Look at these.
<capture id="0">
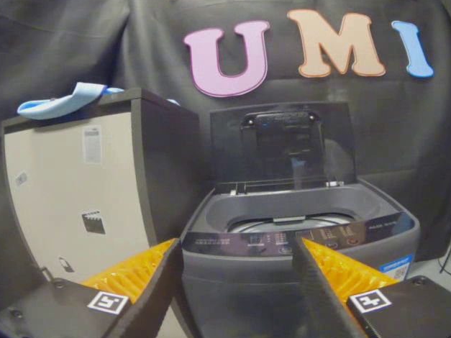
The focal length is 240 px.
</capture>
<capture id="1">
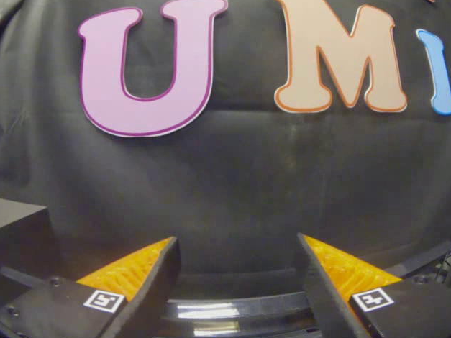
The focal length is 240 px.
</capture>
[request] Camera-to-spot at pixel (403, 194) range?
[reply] The distance from the camera to the spot at pixel (403, 194) comes out to 0.437 metres.
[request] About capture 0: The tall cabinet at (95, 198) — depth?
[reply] The camera is separated from the tall cabinet at (95, 198) by 0.299 metres.
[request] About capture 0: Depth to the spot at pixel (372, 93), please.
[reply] Looking through the camera, the spot at pixel (372, 93) is about 0.650 metres away.
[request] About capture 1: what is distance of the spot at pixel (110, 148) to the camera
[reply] The depth of the spot at pixel (110, 148) is 0.406 metres.
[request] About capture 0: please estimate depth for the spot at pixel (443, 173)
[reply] The distance from the camera to the spot at pixel (443, 173) is 0.649 metres.
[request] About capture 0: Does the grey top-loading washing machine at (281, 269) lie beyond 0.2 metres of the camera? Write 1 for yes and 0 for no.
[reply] 1
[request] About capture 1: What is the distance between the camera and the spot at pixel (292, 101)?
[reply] The photo places the spot at pixel (292, 101) at a depth of 0.363 metres.
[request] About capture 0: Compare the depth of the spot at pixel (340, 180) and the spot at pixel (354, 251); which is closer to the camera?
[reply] Between the spot at pixel (340, 180) and the spot at pixel (354, 251), the one more in the foreground is the spot at pixel (354, 251).
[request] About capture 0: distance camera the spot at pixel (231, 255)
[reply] Measured from the camera, the spot at pixel (231, 255) is 0.305 metres away.
